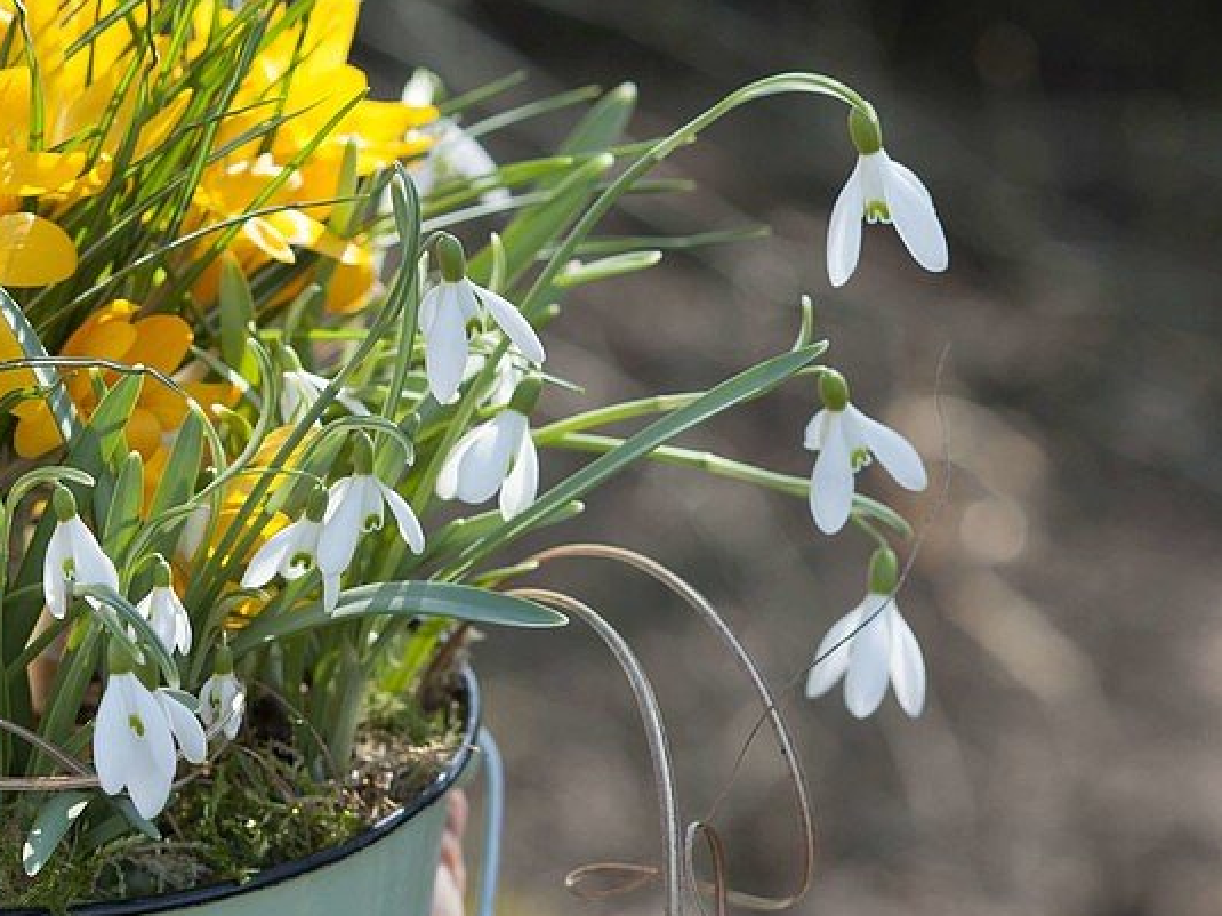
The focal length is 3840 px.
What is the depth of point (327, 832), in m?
0.672
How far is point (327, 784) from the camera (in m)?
0.678
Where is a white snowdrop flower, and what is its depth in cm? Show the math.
Location: (882, 206)
Opposite edges: (859, 110), (928, 270)
Size in pixels = sqrt((928 - 859)**2 + (270 - 110)**2) = 174 px
Actual size ~ 2.8 cm
Distance = focal length * actual size / size in pixels = 3840 * 2.8 / 174 = 61.8 cm
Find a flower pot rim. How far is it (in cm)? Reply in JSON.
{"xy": [39, 914], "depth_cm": 64.0}
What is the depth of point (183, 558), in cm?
64.4
